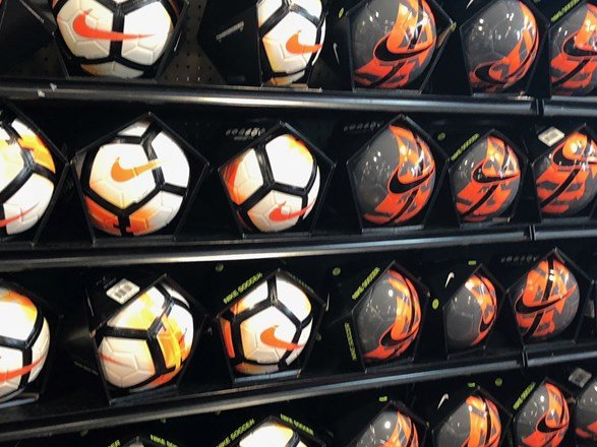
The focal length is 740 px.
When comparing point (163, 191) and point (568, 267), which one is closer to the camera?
point (163, 191)

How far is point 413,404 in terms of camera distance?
2.29 metres

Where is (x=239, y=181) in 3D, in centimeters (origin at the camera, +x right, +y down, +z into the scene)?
(-15, -10, 190)

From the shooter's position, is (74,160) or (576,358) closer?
(74,160)

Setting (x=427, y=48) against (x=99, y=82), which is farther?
(x=427, y=48)

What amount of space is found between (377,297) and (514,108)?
0.70 metres

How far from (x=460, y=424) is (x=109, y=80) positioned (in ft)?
4.54

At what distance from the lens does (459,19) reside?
2186 millimetres

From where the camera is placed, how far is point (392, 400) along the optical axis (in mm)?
2128

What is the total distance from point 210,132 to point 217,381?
0.75 m

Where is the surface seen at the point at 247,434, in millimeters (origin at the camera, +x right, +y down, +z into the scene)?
(-134, 560, 1942)

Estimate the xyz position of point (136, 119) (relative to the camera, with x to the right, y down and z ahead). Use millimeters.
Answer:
(-376, -241, 1774)

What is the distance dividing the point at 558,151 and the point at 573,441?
1012mm

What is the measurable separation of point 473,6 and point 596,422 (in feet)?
4.72

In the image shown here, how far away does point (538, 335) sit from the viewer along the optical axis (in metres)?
2.35

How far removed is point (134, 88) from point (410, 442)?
4.08ft

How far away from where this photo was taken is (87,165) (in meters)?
1.75

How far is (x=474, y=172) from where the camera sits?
2.16 meters

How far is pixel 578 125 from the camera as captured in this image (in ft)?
7.74

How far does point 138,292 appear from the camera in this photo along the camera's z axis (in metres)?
1.79

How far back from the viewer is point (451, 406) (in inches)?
87.0
